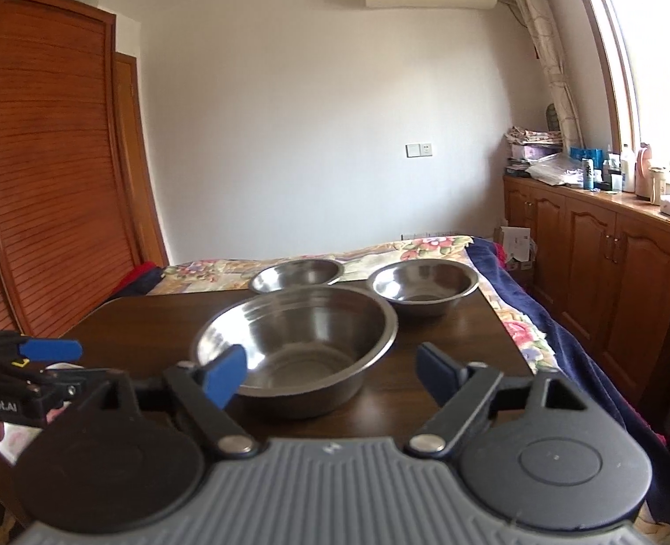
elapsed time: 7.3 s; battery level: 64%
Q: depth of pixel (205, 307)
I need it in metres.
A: around 0.471 m
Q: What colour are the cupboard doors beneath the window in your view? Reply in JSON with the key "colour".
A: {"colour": "brown"}
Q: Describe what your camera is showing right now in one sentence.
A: Three shiny metal bowls sit on a dark brown table in front of my gripper, with a floral-patterned cloth behind them, a pale wall, and wooden cabinets topped with assorted items by a window on the right.
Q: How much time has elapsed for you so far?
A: 7.3 s
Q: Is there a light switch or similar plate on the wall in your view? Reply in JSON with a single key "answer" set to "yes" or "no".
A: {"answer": "yes"}
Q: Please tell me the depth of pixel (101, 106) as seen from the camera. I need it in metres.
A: around 1.020 m
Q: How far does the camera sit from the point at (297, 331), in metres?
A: around 0.332 m
